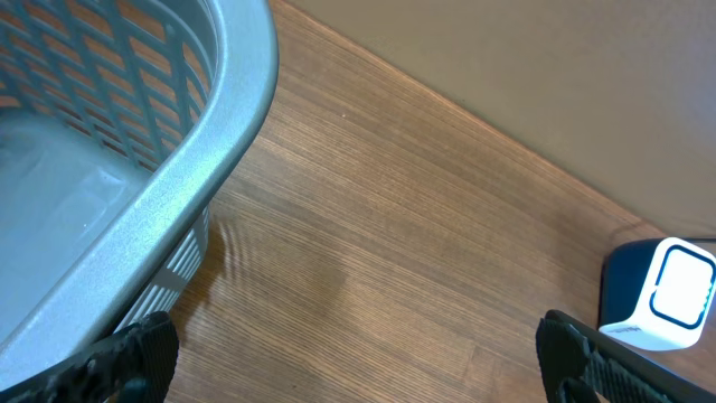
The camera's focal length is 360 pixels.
<question>If the end effector should aim straight at the grey basket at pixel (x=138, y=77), what in-plane move is needed?
(a) left 133 millimetres; down 44 millimetres
(b) left 133 millimetres; up 44 millimetres
(c) right 133 millimetres; down 44 millimetres
(d) right 133 millimetres; up 44 millimetres</question>
<answer>b</answer>
<question>What forward distance along the gripper's axis separates the fingertips from the grey basket?
(a) 76 millimetres
(b) 157 millimetres
(c) 36 millimetres
(d) 328 millimetres</question>
<answer>b</answer>
